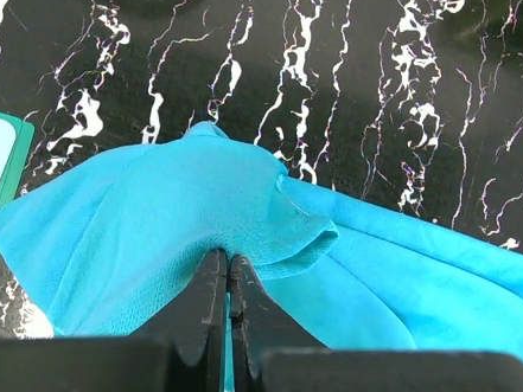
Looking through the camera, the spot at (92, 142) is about 0.377 metres away.
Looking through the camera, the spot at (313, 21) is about 0.421 metres away.
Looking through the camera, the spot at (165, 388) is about 0.037 metres away.
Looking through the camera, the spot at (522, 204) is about 0.456 metres away.
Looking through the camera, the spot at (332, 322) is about 0.396 metres away.
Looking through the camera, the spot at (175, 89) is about 0.393 metres away.
